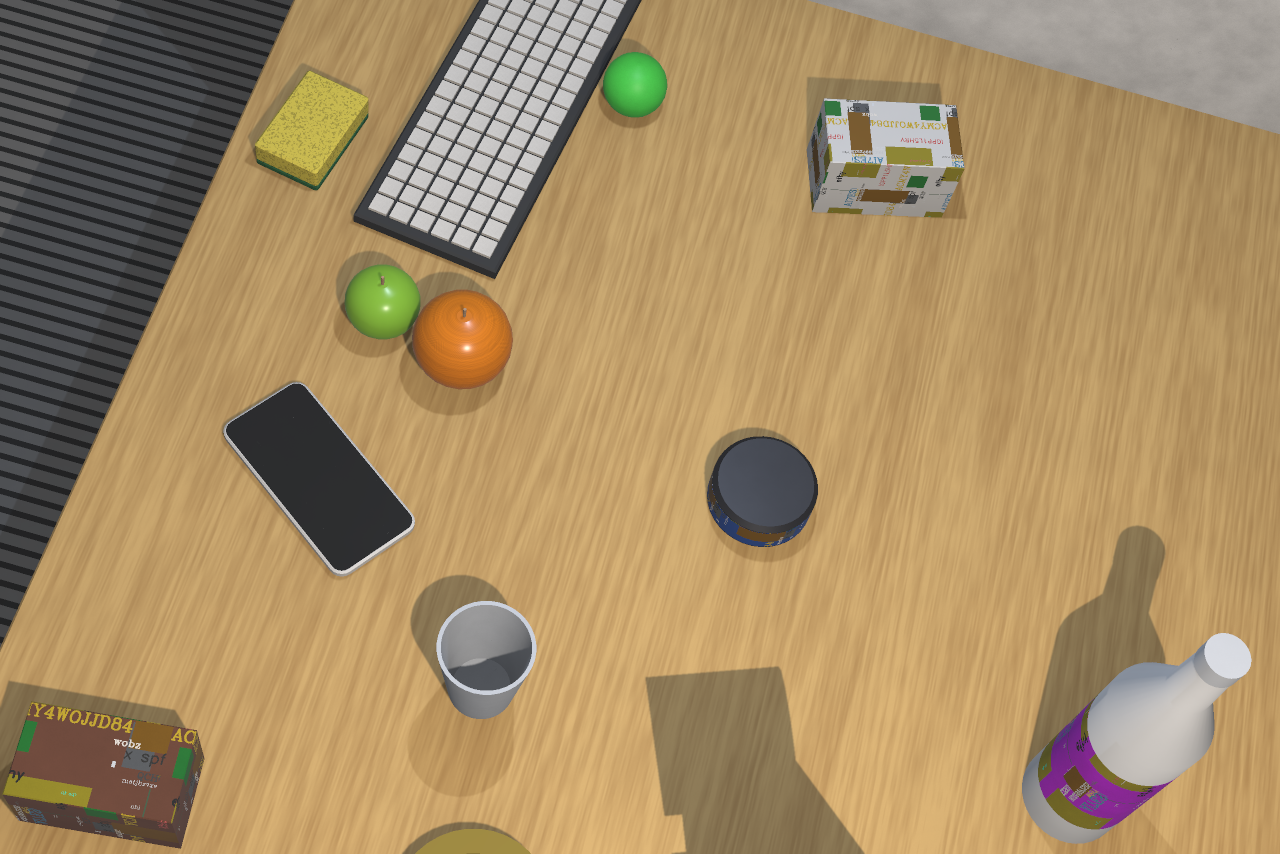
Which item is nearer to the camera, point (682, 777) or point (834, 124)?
point (682, 777)

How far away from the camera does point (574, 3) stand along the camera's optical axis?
1.699 meters

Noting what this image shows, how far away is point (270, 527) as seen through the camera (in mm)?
1448

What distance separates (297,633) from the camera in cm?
141.1

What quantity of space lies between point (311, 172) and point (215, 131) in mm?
915

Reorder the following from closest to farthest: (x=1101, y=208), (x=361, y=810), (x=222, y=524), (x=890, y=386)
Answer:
1. (x=361, y=810)
2. (x=222, y=524)
3. (x=890, y=386)
4. (x=1101, y=208)

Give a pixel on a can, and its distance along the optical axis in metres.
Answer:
(762,491), 1.475 metres

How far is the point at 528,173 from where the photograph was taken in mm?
1608

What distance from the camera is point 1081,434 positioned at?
5.169 feet

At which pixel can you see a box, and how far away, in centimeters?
[884,158], 158.7 centimeters

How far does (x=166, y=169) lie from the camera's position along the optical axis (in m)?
2.392

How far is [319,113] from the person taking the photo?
159.6 centimetres

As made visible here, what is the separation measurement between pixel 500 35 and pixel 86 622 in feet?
2.083

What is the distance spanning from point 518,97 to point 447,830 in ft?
2.126

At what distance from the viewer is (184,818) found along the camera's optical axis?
4.323 ft

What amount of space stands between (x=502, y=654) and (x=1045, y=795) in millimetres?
414

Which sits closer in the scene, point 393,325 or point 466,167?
point 393,325

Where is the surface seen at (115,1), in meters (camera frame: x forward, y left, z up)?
(2.503, 0.699, 0.567)

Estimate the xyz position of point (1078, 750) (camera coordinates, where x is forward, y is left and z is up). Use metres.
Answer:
(1.309, -0.306, -0.226)
